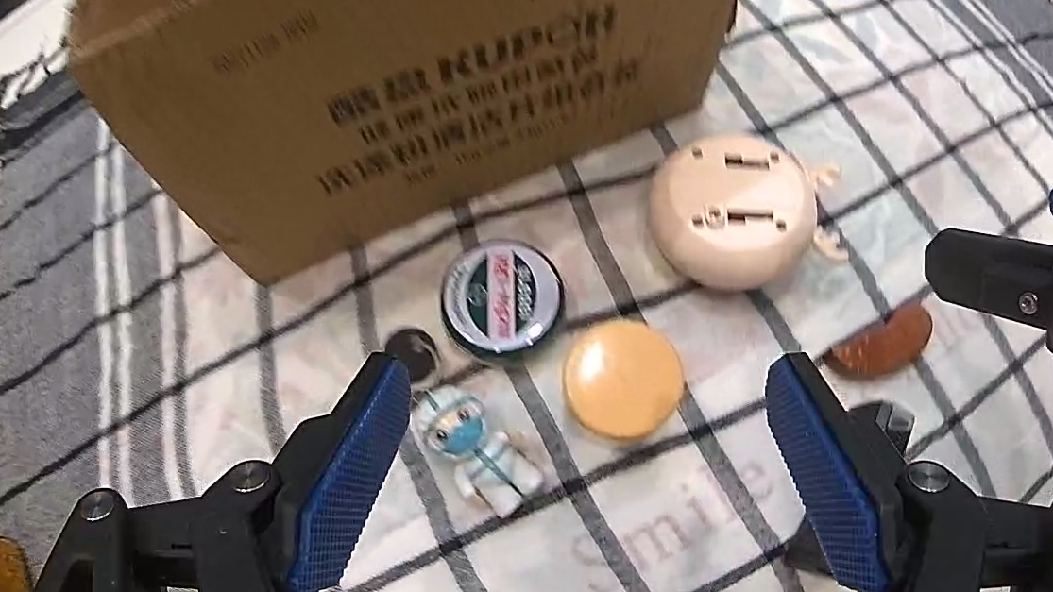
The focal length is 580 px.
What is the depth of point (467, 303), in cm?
21.4
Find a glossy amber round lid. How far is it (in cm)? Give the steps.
Pixel: (622, 376)
Edges: (563, 380), (683, 380)
Span in pixels = 683 − 563 = 120 px
True span ≈ 3.9 cm
Depth = focal length × true span / span in pixels = 580 × 3.9 / 120 = 18.9 cm
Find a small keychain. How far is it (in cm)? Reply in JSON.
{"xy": [491, 469], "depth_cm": 18.6}
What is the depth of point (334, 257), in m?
0.241
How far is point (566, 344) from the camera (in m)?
0.227
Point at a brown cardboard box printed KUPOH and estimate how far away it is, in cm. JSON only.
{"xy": [370, 1], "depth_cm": 14.2}
